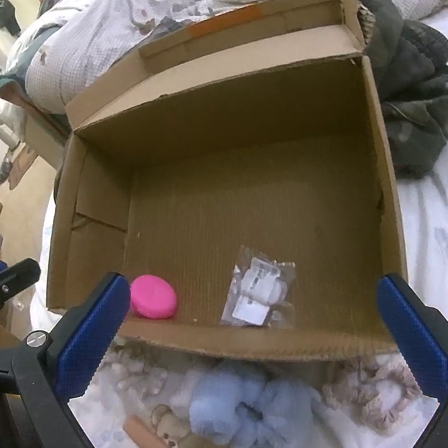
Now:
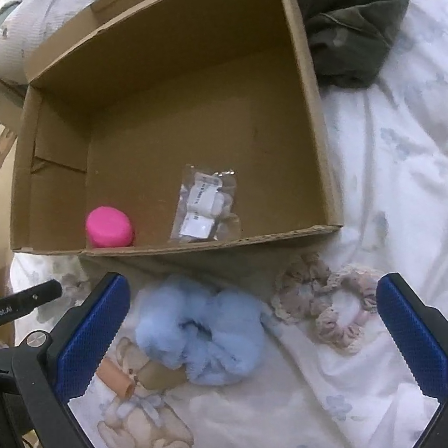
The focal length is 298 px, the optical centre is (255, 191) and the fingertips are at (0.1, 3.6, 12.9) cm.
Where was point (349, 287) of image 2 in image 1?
[394, 378]
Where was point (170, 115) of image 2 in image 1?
[224, 189]
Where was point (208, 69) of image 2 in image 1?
[267, 146]
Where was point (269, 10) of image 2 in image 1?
[343, 99]
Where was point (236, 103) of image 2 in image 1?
[296, 189]
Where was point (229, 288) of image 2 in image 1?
[283, 376]
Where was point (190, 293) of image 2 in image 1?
[245, 379]
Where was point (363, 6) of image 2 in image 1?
[430, 100]
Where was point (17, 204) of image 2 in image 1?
[55, 263]
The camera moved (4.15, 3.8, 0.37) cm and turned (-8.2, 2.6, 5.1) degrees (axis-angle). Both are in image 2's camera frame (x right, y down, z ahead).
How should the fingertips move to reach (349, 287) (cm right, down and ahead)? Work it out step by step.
Match in image 1: (394, 378)
Lens distortion: too large to triangulate
Depth: about 19.1 cm
Right of the camera: about 6.5 cm
Down from the camera: about 6.6 cm
From the fingertips = (right, down, depth) - fingertips = (6.5, 6.6, 19.1) - (0.1, 3.6, 12.9) = (6.4, 3.0, 6.2) cm
Between the fingers? no
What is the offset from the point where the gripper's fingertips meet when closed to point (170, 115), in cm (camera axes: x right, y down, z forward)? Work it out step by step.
Match in image 1: (224, 189)
Lens distortion: too large to triangulate
Depth: about 29.3 cm
Right of the camera: about -8.9 cm
Down from the camera: about -7.9 cm
From the fingertips = (right, down, depth) - fingertips = (-8.9, -7.9, 29.3) - (0.1, 3.6, 12.9) = (-9.0, -11.5, 16.4) cm
Between the fingers? no
